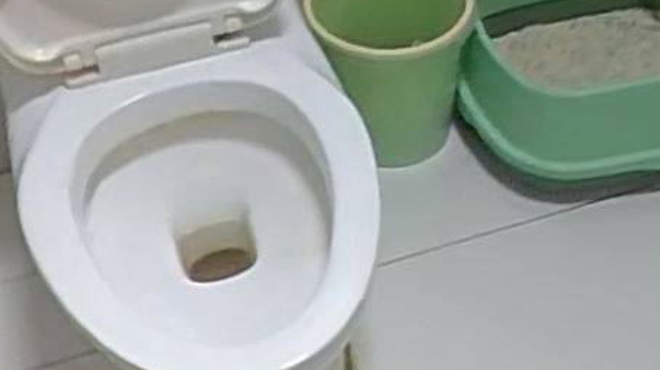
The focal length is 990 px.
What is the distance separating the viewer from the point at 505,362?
4.068 ft

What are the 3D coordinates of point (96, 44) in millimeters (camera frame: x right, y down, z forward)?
(-239, -144, 1006)

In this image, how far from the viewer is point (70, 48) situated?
1.003 metres

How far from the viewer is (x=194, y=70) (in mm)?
1038

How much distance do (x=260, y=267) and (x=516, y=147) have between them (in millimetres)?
410

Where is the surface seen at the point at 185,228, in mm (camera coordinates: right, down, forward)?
(-163, 49, 1115)

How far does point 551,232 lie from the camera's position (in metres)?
1.293

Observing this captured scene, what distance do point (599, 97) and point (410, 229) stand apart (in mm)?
298

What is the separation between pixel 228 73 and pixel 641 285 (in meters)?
0.583

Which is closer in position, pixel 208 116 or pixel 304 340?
pixel 304 340

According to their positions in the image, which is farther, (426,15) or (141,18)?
(426,15)

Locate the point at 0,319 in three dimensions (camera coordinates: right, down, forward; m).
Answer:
(-0.429, 0.176, 1.285)

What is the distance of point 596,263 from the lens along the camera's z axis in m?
1.268

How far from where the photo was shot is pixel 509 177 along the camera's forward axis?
1.303m

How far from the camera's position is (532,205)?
1.302 m

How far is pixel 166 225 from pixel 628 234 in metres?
0.584

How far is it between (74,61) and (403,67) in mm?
395

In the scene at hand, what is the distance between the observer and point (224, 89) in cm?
104.4

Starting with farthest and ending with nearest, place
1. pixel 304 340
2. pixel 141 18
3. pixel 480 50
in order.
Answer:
pixel 480 50, pixel 141 18, pixel 304 340

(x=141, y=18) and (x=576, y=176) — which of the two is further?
(x=576, y=176)

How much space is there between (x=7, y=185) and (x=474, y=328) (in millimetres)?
671

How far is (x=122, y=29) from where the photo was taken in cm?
100.2

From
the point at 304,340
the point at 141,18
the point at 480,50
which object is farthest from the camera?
the point at 480,50
